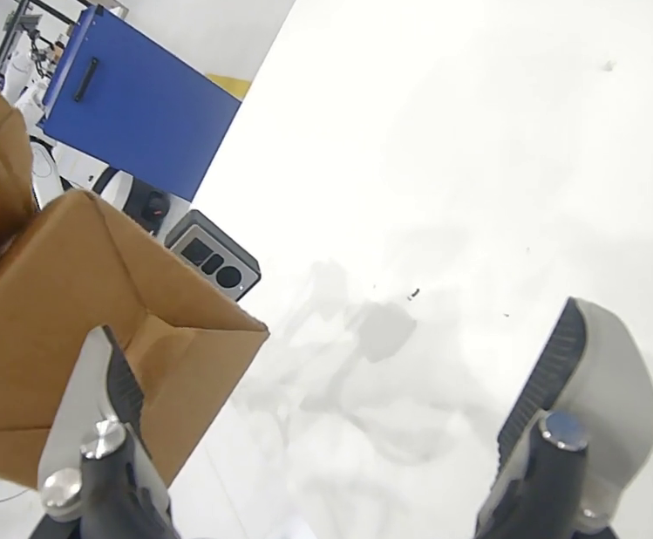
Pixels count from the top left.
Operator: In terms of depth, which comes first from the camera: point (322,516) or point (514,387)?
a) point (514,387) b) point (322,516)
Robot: a) point (514,387)
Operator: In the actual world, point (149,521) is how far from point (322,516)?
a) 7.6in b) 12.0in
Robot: b) 12.0in
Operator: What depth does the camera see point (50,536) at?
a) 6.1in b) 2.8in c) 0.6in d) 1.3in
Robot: b) 2.8in
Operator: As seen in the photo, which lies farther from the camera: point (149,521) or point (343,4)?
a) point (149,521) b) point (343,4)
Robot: b) point (343,4)
